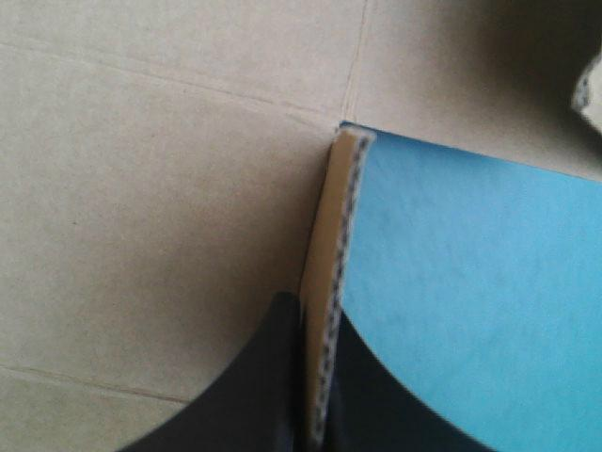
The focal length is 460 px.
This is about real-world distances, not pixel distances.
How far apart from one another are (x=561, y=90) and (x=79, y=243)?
8.01 inches

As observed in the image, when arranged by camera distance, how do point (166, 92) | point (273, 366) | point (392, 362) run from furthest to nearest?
point (392, 362), point (166, 92), point (273, 366)

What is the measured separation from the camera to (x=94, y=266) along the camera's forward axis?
0.18 meters

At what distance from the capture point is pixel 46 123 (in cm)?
17.0

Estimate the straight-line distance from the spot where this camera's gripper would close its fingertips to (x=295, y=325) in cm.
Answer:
2.2

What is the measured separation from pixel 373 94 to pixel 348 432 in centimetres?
14.5

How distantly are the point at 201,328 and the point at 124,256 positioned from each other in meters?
0.04

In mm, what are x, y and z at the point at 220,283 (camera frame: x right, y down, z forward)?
(-32, 32, 187)

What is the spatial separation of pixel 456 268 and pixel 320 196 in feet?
0.23

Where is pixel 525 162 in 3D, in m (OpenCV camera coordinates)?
(0.096, -0.018, 0.199)

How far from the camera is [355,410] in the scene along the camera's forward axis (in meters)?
0.07

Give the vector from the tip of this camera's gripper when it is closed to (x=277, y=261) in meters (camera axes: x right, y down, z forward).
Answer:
(-0.010, -0.009, 0.067)

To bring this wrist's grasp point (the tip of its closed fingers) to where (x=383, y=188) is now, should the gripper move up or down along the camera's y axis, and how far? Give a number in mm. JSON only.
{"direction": "up", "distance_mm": 39}

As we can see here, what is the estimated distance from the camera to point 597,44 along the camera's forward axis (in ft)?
0.64

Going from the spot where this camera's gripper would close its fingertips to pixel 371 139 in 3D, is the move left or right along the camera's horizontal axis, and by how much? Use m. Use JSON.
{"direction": "right", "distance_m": 0.026}

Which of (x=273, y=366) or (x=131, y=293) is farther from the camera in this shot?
(x=131, y=293)

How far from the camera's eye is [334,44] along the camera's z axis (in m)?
0.18

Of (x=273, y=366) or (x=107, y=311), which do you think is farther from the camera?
(x=107, y=311)

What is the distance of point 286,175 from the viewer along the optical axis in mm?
185

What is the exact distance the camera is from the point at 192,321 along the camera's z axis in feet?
0.61

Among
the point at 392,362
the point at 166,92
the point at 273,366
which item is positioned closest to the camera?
the point at 273,366

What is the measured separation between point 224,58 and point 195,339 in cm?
11.1

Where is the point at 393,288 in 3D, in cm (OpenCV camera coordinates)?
(4.1, 3.7, 20.2)

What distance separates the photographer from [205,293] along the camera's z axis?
18.7 cm

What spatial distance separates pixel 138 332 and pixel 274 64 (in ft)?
0.39

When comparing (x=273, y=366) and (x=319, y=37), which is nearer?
(x=273, y=366)

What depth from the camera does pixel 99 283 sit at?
0.593ft
